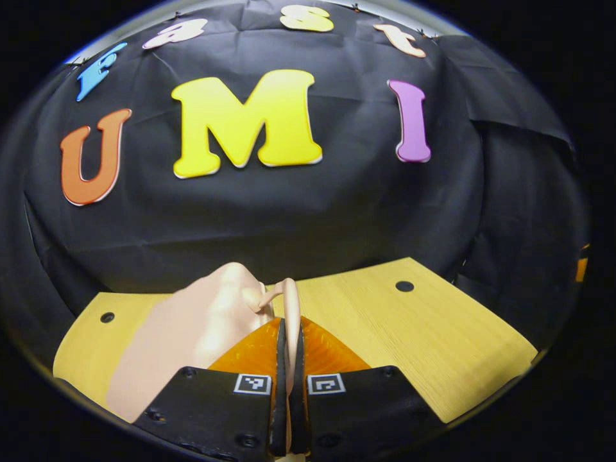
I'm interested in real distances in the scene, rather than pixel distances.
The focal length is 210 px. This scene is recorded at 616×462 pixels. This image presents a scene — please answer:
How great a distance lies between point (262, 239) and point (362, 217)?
0.888 ft

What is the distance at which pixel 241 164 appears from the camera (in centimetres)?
40.8

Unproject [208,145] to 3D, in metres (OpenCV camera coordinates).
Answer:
(-0.218, -0.218, 0.376)

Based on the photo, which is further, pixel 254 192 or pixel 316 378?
pixel 254 192

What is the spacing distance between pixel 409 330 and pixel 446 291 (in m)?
0.188

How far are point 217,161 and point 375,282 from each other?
0.508 meters

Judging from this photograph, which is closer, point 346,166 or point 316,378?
point 316,378

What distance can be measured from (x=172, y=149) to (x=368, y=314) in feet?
1.967

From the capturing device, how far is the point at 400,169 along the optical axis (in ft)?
1.690

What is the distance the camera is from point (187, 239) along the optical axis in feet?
1.408

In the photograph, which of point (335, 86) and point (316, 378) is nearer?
point (316, 378)

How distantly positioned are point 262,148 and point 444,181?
59.2 centimetres

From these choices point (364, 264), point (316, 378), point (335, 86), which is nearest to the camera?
point (316, 378)

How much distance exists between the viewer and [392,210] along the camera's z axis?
0.553 metres

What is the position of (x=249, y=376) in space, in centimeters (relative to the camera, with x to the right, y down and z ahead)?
(-2.3, 6.9, 6.2)

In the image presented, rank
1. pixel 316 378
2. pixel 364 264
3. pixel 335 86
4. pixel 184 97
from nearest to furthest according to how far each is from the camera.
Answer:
pixel 316 378 < pixel 184 97 < pixel 335 86 < pixel 364 264

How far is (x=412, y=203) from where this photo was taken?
56.7 centimetres

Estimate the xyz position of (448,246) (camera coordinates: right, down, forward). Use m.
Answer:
(0.539, 0.063, 0.645)

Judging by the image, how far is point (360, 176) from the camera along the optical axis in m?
0.492

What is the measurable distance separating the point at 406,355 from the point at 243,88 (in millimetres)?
708

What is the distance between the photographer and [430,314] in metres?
0.350

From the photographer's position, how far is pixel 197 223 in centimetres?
42.5

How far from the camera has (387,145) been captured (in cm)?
48.3
